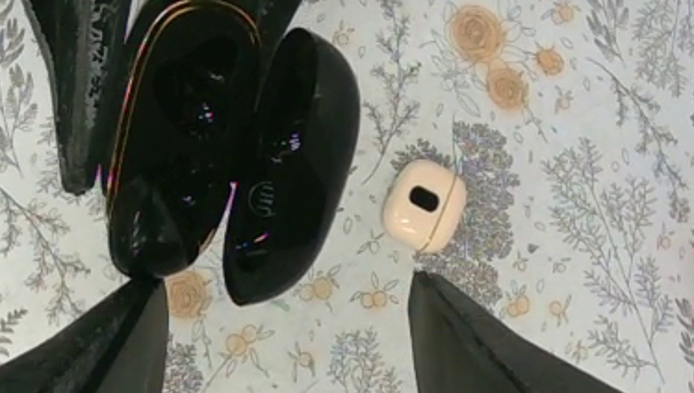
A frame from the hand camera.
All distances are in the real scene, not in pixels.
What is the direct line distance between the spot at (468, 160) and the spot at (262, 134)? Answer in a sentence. The direct distance between the spot at (468, 160) and the spot at (262, 134) works out to 38.4cm.
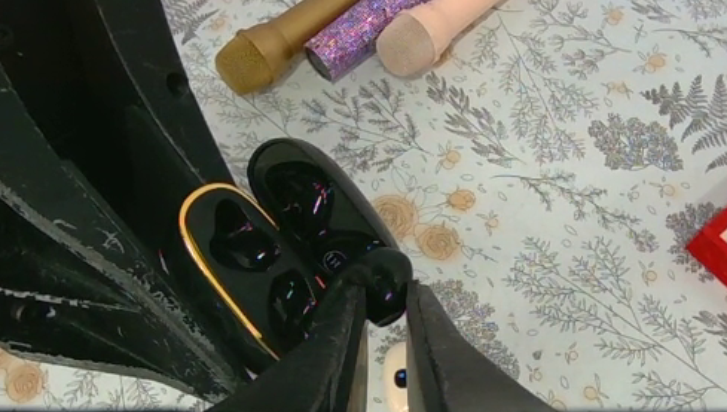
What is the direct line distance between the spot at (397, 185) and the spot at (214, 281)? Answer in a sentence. The direct distance between the spot at (397, 185) and the spot at (214, 281) works out to 35.5cm.
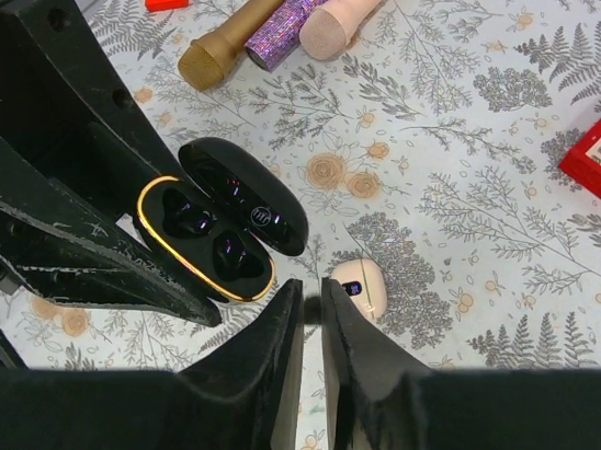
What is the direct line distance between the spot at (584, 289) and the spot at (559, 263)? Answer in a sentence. The direct distance between the spot at (584, 289) and the spot at (559, 263) works out to 2.8cm.
